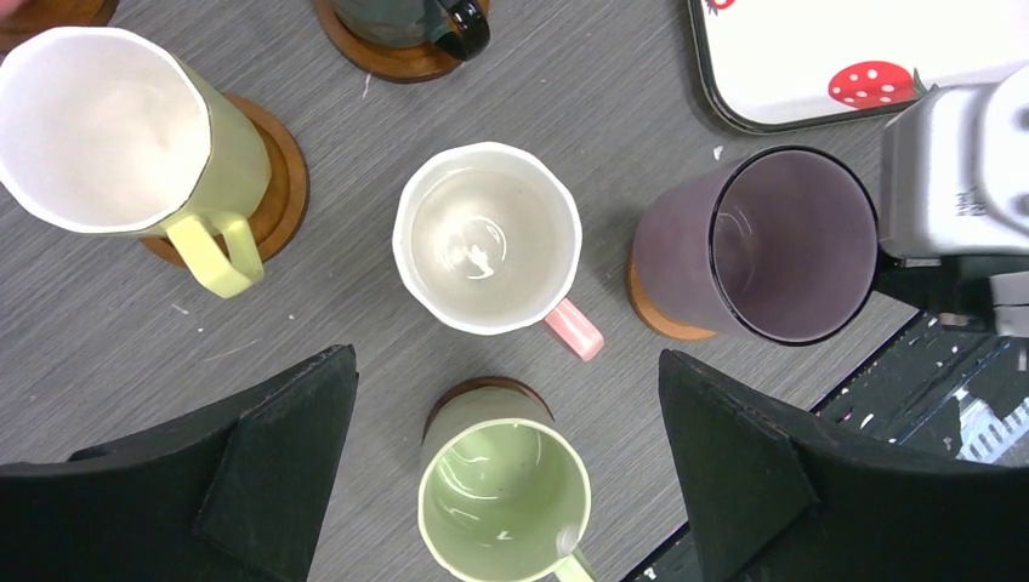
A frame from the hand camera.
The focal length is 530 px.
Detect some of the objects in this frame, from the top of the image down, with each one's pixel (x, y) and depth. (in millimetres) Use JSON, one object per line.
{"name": "round wooden coaster", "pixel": [424, 62], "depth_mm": 328}
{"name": "white strawberry tray", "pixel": [769, 64], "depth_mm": 364}
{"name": "yellow mug", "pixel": [106, 131], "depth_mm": 252}
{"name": "round wooden coaster", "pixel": [276, 221], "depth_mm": 323}
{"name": "white mug", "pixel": [487, 238], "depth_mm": 337}
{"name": "dark gray mug", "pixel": [779, 245], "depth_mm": 296}
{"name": "round wooden coaster", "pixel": [643, 308], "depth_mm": 356}
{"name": "green mug", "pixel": [504, 496], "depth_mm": 340}

